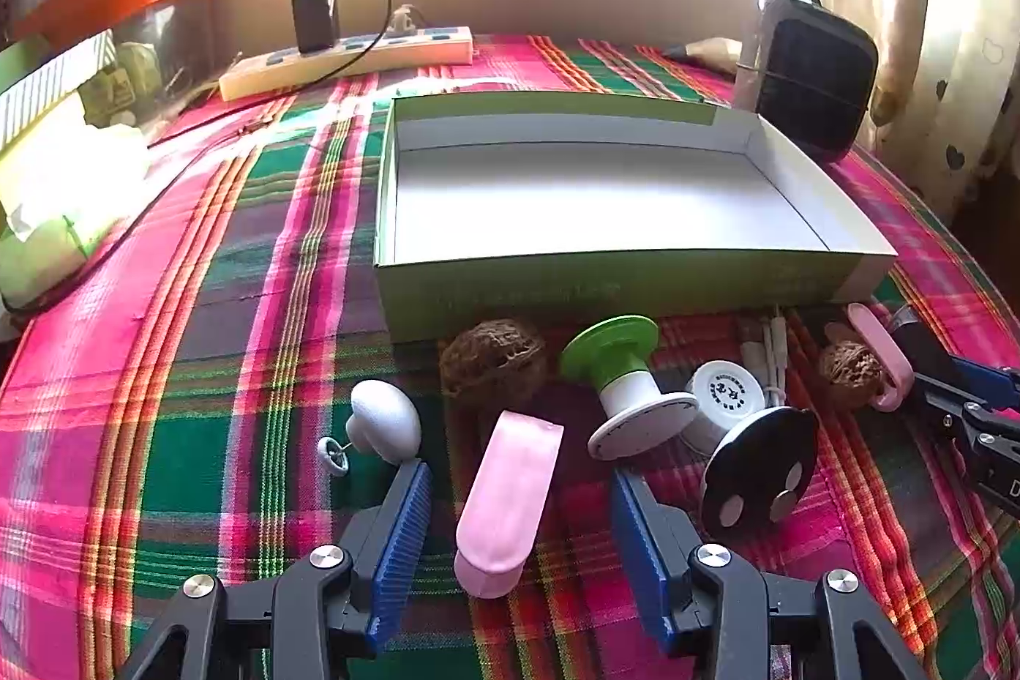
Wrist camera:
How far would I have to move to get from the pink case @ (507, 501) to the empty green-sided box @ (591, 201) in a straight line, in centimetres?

About 16.3 centimetres.

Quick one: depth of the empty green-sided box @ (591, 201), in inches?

Maybe 8.5 inches.

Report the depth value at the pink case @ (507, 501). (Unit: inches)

4.0 inches from the camera.

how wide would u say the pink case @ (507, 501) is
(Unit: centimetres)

It's about 1.7 centimetres across.

